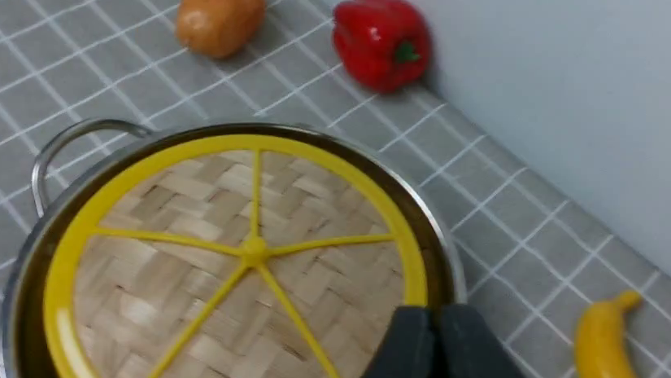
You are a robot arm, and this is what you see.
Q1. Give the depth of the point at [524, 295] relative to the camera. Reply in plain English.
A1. Along the camera's viewing axis, the point at [524, 295] is 57.9 centimetres out.

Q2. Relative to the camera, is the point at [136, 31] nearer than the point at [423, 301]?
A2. no

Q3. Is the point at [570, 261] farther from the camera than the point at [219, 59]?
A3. no

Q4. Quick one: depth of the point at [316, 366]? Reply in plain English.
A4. Along the camera's viewing axis, the point at [316, 366] is 41.4 centimetres out.

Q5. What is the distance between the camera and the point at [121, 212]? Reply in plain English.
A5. Looking through the camera, the point at [121, 212] is about 46.4 centimetres away.

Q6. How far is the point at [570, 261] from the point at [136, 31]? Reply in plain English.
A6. The point at [570, 261] and the point at [136, 31] are 45.5 centimetres apart.

